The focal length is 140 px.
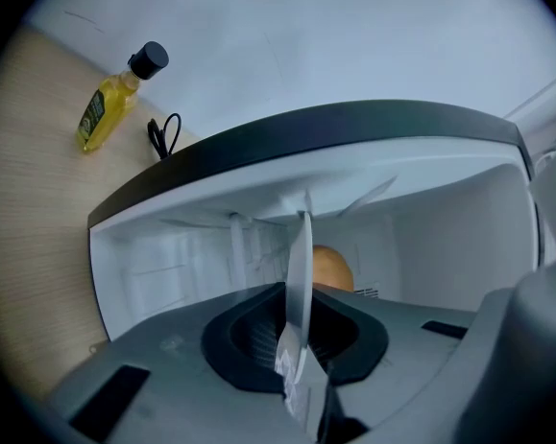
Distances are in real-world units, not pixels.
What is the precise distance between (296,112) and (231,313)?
9.6 centimetres

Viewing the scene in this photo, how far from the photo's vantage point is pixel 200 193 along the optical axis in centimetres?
6.8

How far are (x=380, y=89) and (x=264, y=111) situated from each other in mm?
317

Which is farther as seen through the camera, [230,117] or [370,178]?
[230,117]

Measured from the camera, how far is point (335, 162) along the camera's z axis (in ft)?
0.169

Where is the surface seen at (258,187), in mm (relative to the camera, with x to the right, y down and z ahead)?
(-9, -16, 67)

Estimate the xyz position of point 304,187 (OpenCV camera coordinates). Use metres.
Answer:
(0.014, -0.018, 0.074)

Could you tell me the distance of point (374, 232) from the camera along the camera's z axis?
22.1cm

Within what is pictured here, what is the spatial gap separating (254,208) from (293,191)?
1.35 inches

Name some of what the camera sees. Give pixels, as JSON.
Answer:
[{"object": "thin clear sheet", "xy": [301, 251]}]

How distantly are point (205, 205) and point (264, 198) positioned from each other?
0.036m

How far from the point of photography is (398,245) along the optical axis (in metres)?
0.202

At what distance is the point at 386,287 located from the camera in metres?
0.209

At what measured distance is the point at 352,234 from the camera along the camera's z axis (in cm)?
23.0

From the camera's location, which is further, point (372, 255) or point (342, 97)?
point (342, 97)

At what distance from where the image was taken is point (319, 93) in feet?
0.874

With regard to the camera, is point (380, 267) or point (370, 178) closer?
point (370, 178)

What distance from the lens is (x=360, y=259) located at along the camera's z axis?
0.739 feet
